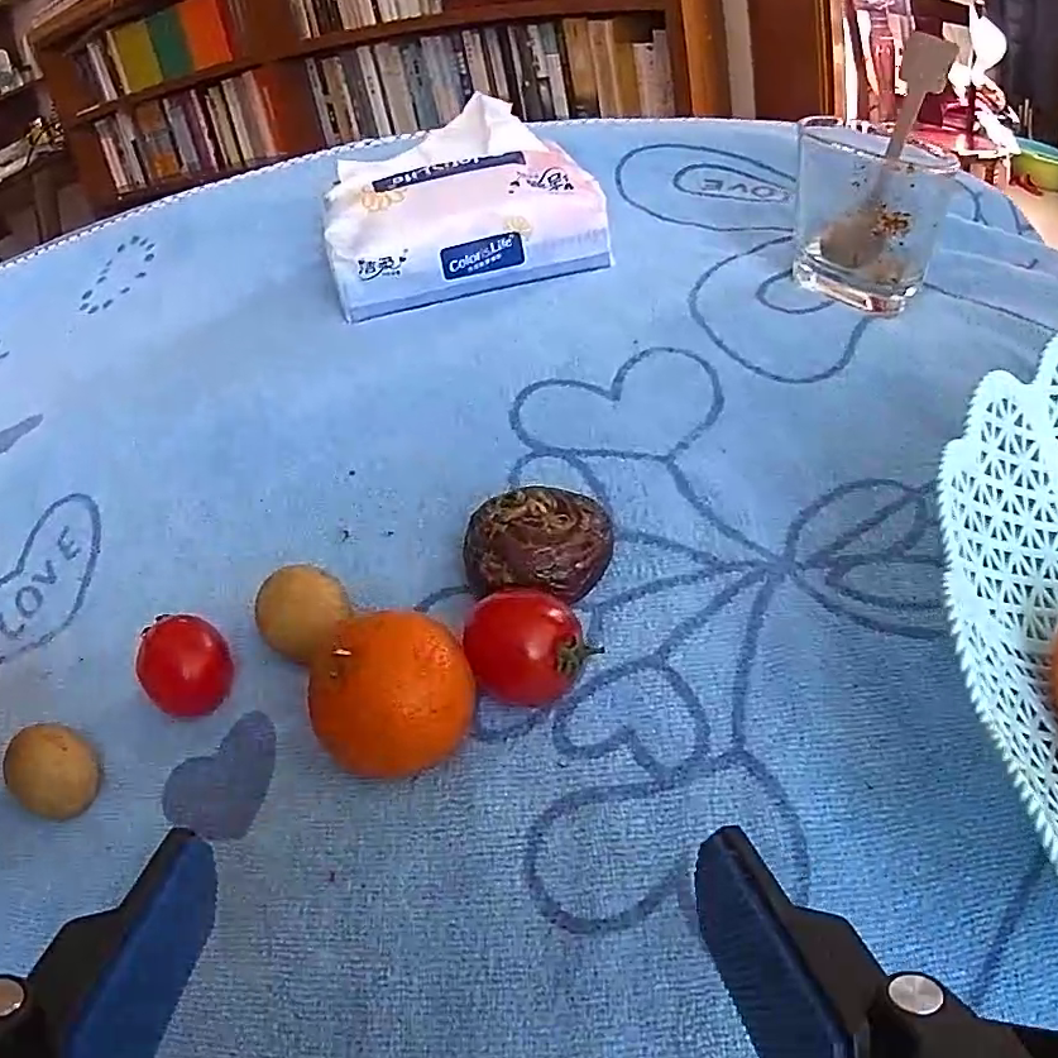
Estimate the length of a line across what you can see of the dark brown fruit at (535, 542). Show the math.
Physical size ≈ 3.9 cm
Edge pixels: (464, 540), (613, 546)
Apparent size = √((613 − 464)² + (546 − 540)²) = 149 px
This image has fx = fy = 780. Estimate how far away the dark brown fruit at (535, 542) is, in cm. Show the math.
Depth = focal length × physical size / apparent size = 780 × 3.9 / 149 = 20.4 cm
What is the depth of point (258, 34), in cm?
116.2
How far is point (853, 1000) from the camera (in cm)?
7.1
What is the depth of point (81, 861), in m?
0.180
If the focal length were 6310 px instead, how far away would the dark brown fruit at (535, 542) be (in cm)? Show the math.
Depth = focal length × physical size / apparent size = 6310 × 3.9 / 149 = 165.2 cm
